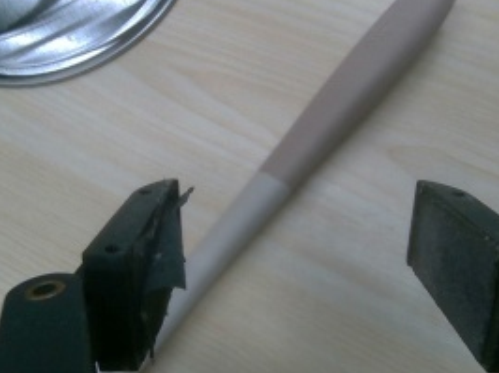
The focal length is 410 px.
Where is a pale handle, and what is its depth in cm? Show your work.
Location: (389, 45)
Opposite edges: (345, 60), (385, 92)
Span in the image = √((385 − 345)² + (92 − 60)²) = 51 px
Physical span ≈ 1.9 cm
Distance from the camera = focal length × physical span / span in the image = 410 × 1.9 / 51 = 15.3 cm
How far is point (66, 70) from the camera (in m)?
0.187
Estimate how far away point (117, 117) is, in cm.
18.0
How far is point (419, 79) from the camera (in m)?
0.170
